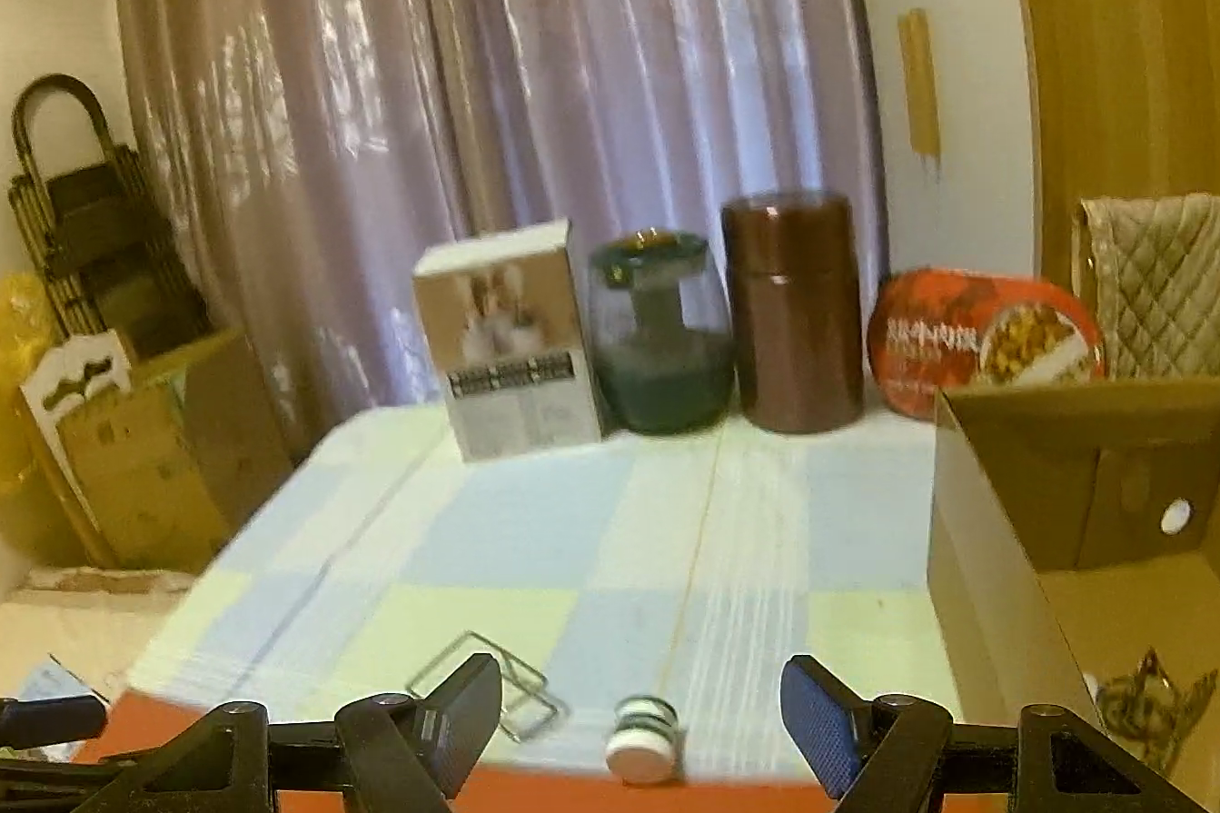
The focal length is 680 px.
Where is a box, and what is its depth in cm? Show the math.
Location: (494, 301)
Endpoints: (431, 355), (582, 330)
Size in the image = sqrt((582 - 431)^2 + (355 - 330)^2) = 153 px
Physical size ≈ 13.1 cm
Distance from the camera = focal length * physical size / size in the image = 680 * 13.1 / 153 = 58.2 cm
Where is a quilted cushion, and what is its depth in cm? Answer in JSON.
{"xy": [1165, 292], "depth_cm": 47.2}
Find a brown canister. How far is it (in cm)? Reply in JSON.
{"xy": [787, 242], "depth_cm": 48.5}
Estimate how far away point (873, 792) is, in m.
0.070
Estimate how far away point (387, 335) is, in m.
1.593
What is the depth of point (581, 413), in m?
0.588
